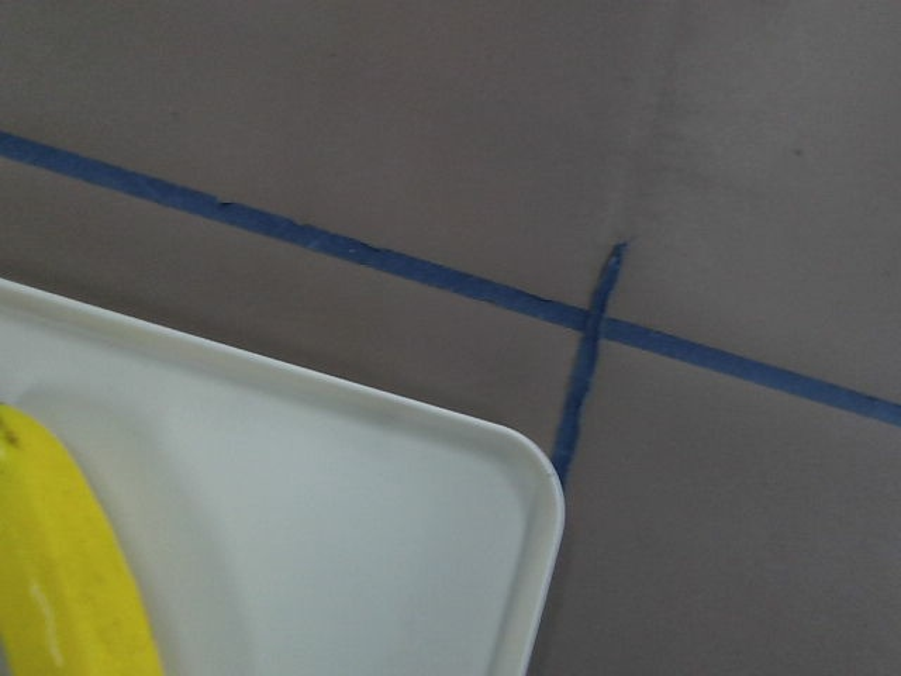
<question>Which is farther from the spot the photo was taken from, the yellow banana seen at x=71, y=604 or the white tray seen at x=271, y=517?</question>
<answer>Between the yellow banana seen at x=71, y=604 and the white tray seen at x=271, y=517, the object deeper in the scene is the white tray.</answer>
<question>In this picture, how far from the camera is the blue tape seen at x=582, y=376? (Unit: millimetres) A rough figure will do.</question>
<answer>Seen from the camera, the blue tape seen at x=582, y=376 lies at a depth of 280 millimeters.</answer>
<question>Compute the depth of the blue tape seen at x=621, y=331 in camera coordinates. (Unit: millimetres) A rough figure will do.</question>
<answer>The blue tape seen at x=621, y=331 sits 286 millimeters from the camera.</answer>
